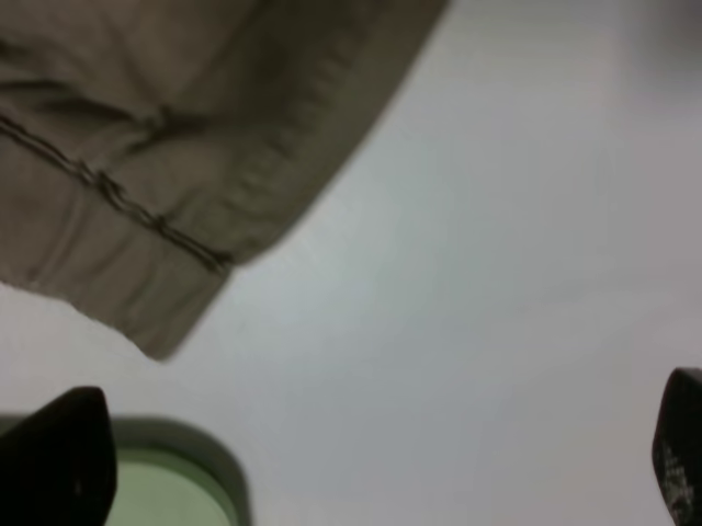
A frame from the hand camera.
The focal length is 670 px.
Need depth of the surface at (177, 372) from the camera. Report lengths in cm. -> 23.7 cm
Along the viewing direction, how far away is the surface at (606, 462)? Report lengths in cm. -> 24.3 cm
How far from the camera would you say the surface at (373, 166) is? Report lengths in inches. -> 7.8 in
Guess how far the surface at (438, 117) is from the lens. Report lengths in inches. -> 7.5 in
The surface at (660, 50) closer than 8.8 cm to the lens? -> no
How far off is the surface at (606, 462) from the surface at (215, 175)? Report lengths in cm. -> 17.1 cm
